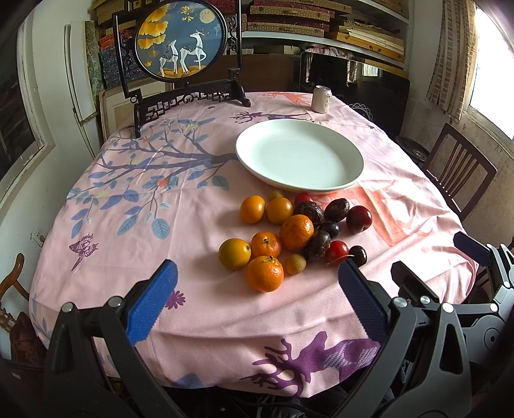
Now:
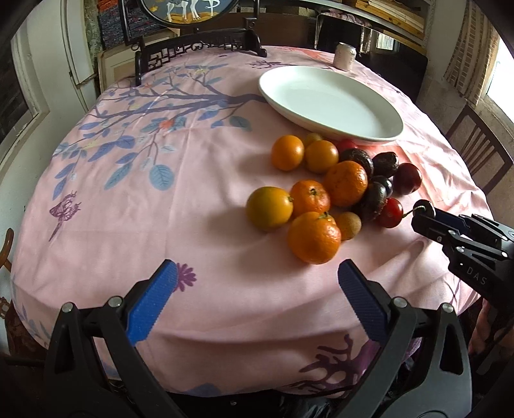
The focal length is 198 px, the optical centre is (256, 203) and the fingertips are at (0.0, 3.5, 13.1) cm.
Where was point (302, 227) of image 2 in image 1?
[253, 267]
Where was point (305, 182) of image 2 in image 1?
[261, 234]
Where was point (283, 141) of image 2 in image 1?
[249, 201]
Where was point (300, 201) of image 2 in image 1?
[256, 248]
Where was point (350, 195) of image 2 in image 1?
[297, 243]
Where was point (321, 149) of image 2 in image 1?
[278, 206]
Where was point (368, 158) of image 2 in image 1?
[317, 208]
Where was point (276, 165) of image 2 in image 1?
[244, 219]
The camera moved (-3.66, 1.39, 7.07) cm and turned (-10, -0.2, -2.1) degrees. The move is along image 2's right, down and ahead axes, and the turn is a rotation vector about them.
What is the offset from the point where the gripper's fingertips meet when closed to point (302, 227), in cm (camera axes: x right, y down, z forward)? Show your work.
Same point in image 1: (253, 267)
Lens distortion: small
Without the rotation = (253, 267) rotated by (10, 0.2, 2.1) degrees = (252, 230)
Shift in x = 252 − 302 = -50 px
Pixels from centre = 252 − 256 = -4 px
Depth = (focal length × move right − pixels from centre × move ahead) ÷ shift = (198 × (-3.66) − (-4) × 7.07) ÷ (-50) = (-724.68 − (-28.28)) ÷ (-50) = -696.4 ÷ (-50) = 13.9 cm
Right of the camera = (x − centre x) × depth ÷ focal length = (302 − 256) × 13.9 ÷ 198 = 3.2 cm
Down from the camera = (y − centre y) × depth ÷ focal length = (227 − 203) × 13.9 ÷ 198 = 1.7 cm
Offset = (right, down, depth) − fingertips = (3.2, 1.7, 13.9) − (0.0, 3.5, 13.1) = (3.2, -1.8, 0.8) cm
Between the fingers? maybe
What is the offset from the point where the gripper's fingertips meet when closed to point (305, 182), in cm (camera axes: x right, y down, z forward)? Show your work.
Same point in image 1: (261, 234)
Lens distortion: small
Without the rotation = (261, 234) rotated by (10, 0.2, 2.1) degrees = (261, 199)
Shift in x = 261 − 305 = -44 px
Pixels from centre = 261 − 256 = 5 px
Depth = (focal length × move right − pixels from centre × move ahead) ÷ shift = (198 × (-3.66) − 5 × 7.07) ÷ (-44) = (-724.68 − 35.35) ÷ (-44) = -760.03 ÷ (-44) = 17.3 cm
Right of the camera = (x − centre x) × depth ÷ focal length = (305 − 256) × 17.3 ÷ 198 = 4.3 cm
Down from the camera = (y − centre y) × depth ÷ focal length = (182 − 203) × 17.3 ÷ 198 = -1.8 cm
Offset = (right, down, depth) − fingertips = (4.3, -1.8, 17.3) − (0.0, 3.5, 13.1) = (4.3, -5.3, 4.2) cm
Between the fingers? no
